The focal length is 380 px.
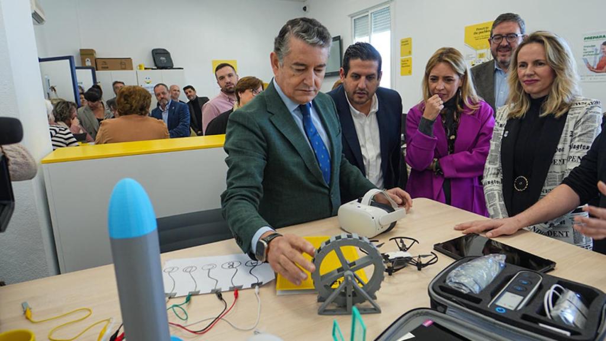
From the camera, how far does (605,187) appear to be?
104 centimetres

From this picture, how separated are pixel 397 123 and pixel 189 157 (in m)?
1.16

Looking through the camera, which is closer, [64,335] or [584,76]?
[64,335]

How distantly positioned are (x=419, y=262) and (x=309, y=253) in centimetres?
39

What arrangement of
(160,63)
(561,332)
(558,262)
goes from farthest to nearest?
1. (160,63)
2. (558,262)
3. (561,332)

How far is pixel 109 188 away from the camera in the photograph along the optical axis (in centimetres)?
190

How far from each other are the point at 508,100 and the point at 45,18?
752 centimetres

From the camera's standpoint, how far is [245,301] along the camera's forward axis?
93 cm

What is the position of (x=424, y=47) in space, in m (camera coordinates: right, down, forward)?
(1.73, -1.77, 5.38)

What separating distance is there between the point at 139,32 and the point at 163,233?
7072 millimetres

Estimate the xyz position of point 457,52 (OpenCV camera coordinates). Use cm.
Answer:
(82, -62, 200)

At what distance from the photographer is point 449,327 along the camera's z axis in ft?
2.28

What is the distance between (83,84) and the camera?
21.7 feet

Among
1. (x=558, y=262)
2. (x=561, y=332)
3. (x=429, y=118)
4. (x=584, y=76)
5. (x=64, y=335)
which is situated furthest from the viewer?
(x=584, y=76)

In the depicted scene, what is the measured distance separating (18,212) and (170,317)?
4.06ft

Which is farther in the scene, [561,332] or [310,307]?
[310,307]

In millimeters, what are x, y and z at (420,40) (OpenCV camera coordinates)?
(1693, -1872, 5414)

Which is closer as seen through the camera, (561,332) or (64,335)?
(561,332)

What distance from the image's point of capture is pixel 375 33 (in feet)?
21.1

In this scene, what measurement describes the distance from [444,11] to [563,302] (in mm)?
5028

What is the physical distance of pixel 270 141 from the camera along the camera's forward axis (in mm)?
1280

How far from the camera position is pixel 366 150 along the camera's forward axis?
6.42 ft

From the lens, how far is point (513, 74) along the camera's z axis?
5.79 feet
